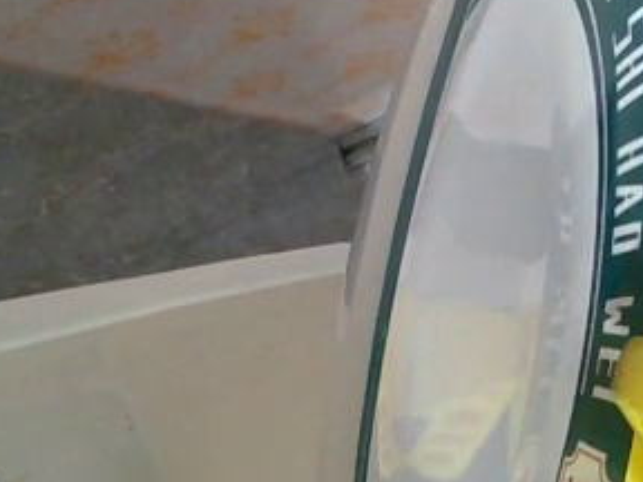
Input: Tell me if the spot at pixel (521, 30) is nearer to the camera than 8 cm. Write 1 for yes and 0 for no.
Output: 0
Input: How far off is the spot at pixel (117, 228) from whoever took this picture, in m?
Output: 0.551 m.
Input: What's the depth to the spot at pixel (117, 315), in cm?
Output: 28.3 cm.
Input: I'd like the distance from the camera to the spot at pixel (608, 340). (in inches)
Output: 8.0 in.
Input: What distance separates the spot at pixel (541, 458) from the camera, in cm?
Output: 19.7 cm.
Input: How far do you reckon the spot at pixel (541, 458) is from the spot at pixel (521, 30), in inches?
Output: 3.9 in.
